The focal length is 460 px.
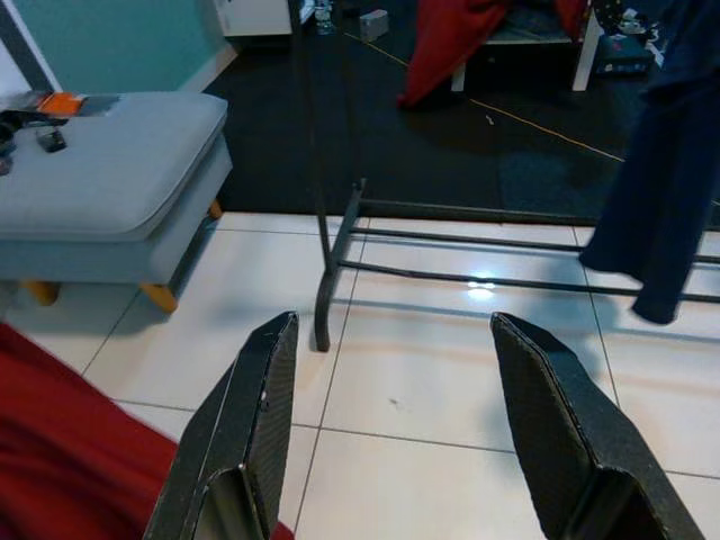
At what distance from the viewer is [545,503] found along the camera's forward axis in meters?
0.081

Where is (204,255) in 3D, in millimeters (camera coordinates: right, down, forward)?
(-407, -22, 1197)

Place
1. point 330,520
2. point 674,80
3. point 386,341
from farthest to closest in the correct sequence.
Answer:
point 386,341 → point 330,520 → point 674,80

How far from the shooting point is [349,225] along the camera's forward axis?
3.395 feet

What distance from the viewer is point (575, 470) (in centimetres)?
7.1

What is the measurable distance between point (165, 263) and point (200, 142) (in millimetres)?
277

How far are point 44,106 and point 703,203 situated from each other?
1.277 meters

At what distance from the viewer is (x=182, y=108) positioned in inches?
41.65

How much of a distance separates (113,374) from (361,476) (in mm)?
569

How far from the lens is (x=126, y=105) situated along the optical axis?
1.077 metres

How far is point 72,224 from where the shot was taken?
0.826m

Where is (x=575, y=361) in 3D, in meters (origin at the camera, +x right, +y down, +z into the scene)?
(0.041, 0.019, 0.087)

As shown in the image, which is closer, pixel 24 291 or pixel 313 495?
pixel 313 495

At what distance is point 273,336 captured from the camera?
0.096m

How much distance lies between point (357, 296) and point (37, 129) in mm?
791

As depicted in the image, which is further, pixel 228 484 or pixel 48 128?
pixel 48 128

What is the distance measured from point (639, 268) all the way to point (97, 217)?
92.9cm

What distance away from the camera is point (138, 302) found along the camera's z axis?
109.8 cm

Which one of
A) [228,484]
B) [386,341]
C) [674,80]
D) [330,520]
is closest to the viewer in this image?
[228,484]

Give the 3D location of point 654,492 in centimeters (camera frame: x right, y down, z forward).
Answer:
(4.1, 3.2, 6.3)

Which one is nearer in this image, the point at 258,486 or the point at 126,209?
the point at 258,486

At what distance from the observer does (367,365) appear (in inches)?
37.03

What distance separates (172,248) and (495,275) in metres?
0.735
